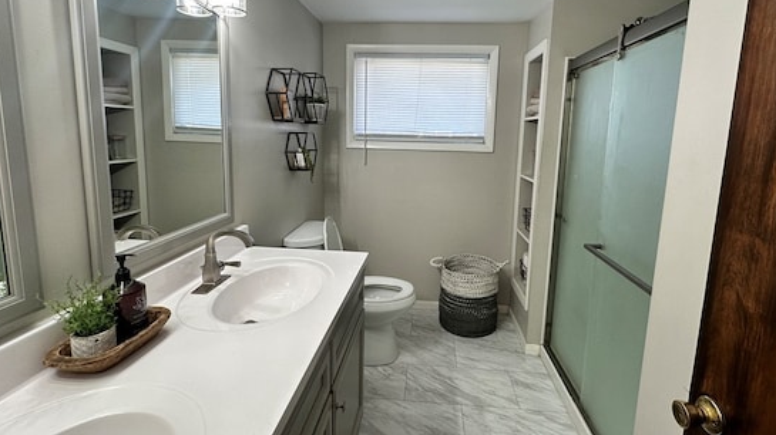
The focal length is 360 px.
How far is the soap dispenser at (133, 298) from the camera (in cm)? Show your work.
Opposite edges: (125, 253), (130, 337)
True size ≈ 20.4 cm
Size in pixels = √((130 - 125)² + (337 - 253)²) = 84 px
Distance = focal length · true size / size in pixels = 360 · 20.4 / 84 = 87.4 cm
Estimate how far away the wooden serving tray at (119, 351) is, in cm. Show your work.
Opposite edges: (44, 365), (171, 313)
True size ≈ 28.9 cm
Size in pixels = √((171 - 44)² + (365 - 313)²) = 137 px
Distance = focal length · true size / size in pixels = 360 · 28.9 / 137 = 75.9 cm
